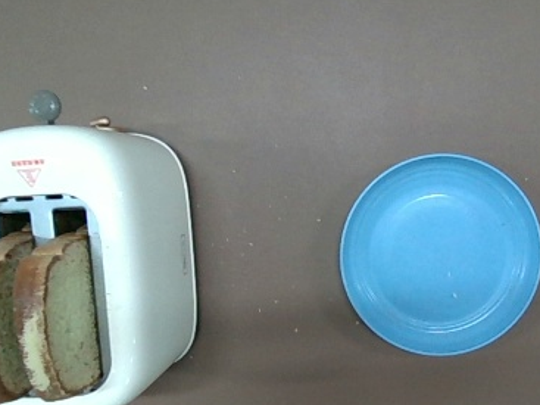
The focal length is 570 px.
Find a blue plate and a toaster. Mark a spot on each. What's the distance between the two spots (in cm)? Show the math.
Blue plate: at (440, 242), depth ≈ 57.3 cm
Toaster: at (55, 180), depth ≈ 41.2 cm
Offset in the image plane ≈ 30.8 cm
Depth offset = 57.3 - 41.2 = 16.1 cm
Straight-line distance = √(offset in the image plane² + depth offset²) = √(30.8² + 16.1²) = 34.8 cm
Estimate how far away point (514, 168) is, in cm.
57.3
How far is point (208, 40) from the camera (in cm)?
55.8
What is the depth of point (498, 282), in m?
0.57
